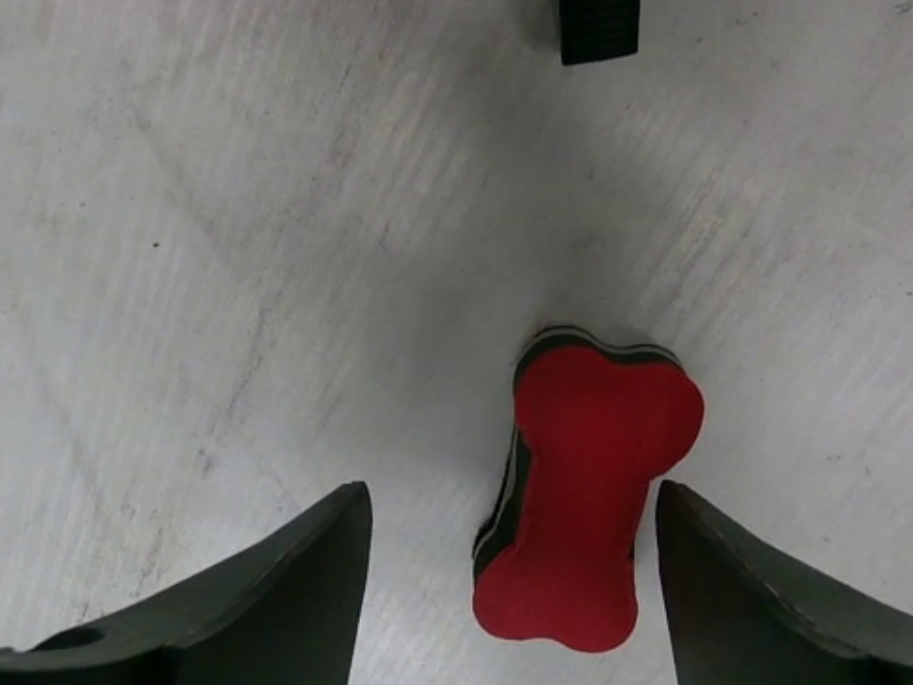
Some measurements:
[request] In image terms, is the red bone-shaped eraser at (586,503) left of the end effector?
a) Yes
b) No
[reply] b
